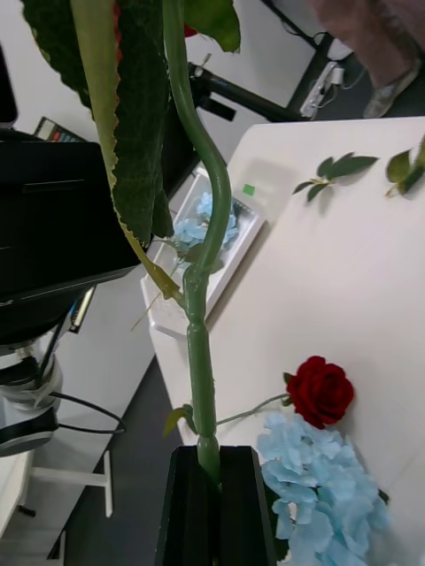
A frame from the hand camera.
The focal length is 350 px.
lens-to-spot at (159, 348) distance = 1.0 metres
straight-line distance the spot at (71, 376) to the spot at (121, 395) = 0.5 metres
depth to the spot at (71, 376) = 2.8 metres
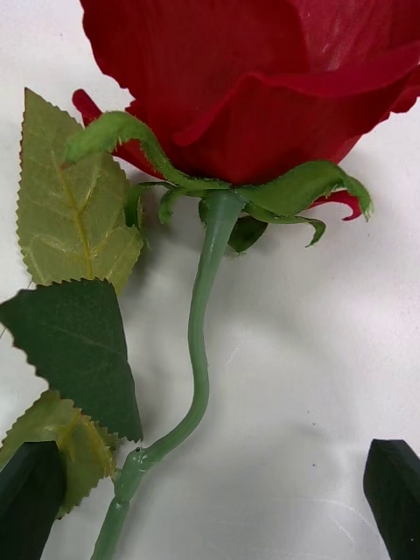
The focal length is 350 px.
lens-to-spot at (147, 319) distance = 0.1 metres
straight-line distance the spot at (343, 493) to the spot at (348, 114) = 0.1 metres
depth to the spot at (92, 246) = 0.1 metres
